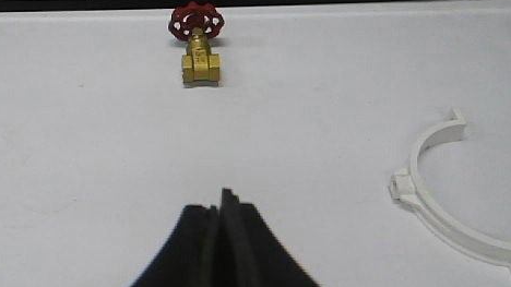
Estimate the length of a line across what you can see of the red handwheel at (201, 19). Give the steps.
Real size ≈ 5.0 cm
Edges: (170, 23), (222, 17)
Apparent size = sqrt((222 - 170)^2 + (23 - 17)^2) = 52 px
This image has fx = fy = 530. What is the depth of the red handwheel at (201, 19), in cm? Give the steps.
Distance from the camera = focal length * real size / apparent size = 530 * 5.0 / 52 = 51.0 cm
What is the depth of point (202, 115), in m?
0.459
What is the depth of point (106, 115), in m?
0.454
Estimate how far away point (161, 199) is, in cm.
39.5
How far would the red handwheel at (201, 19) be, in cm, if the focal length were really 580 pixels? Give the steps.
Distance from the camera = focal length * real size / apparent size = 580 * 5.0 / 52 = 55.8 cm
